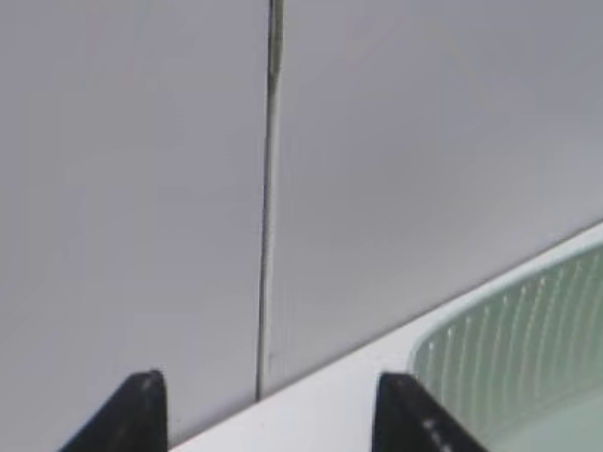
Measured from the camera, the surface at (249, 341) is 13.3 inches away.
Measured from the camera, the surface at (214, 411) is 13.7 inches away.
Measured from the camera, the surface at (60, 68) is 8.3 inches away.
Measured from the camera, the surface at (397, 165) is 13.2 inches away.
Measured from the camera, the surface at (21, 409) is 10.7 inches away.
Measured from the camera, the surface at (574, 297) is 13.4 inches away.
